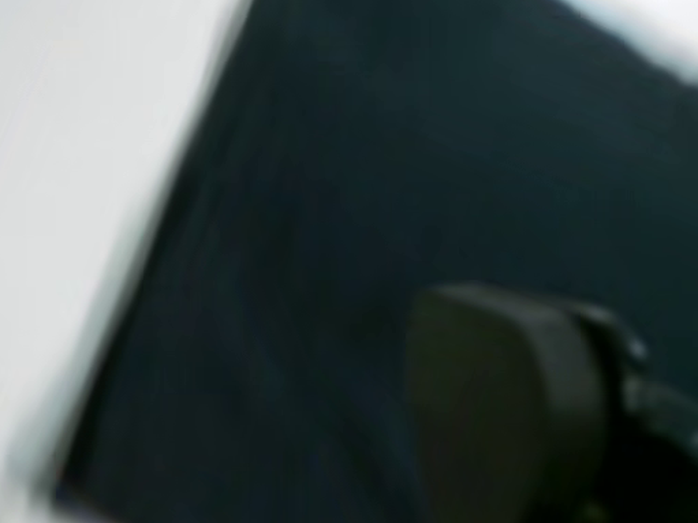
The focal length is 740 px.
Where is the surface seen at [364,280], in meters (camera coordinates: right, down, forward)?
(0.004, 0.007, 0.260)

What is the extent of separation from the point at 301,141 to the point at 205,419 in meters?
0.104

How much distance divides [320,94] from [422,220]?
0.057 metres

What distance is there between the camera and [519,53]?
12.94 inches

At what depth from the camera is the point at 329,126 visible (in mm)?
273

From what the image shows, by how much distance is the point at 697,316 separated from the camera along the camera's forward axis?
1.040ft

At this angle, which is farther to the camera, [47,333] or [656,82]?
[656,82]

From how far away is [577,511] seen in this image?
0.075m

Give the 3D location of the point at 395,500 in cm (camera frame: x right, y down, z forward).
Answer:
(1.4, 7.6, 24.1)

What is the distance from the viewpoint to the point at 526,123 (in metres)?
0.321

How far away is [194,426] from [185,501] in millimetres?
22

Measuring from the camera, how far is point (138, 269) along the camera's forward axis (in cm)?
21.9

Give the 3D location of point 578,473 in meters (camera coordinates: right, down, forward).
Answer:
(0.021, 0.020, 0.075)

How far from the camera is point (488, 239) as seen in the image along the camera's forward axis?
11.65 inches

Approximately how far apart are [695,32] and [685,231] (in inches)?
3.78

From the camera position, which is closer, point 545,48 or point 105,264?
point 105,264

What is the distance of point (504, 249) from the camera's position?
299mm

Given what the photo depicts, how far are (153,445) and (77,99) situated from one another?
112 millimetres

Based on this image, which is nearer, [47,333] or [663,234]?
[47,333]

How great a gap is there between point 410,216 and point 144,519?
0.142 meters

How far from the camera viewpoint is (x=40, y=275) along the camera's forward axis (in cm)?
20.3
